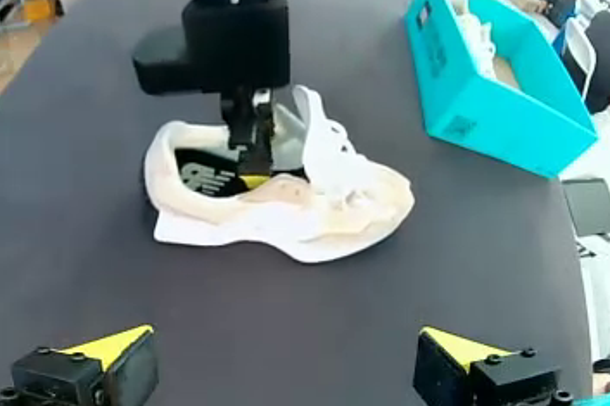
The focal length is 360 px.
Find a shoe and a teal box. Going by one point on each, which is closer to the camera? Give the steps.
Shoe: pixel (329, 213), depth ≈ 34.4 cm
Teal box: pixel (536, 126), depth ≈ 46.2 cm
Compare the depths: 34.4 < 46.2
Closer to the camera: shoe
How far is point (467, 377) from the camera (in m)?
0.07
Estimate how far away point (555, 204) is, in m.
0.54
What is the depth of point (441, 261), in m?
0.42
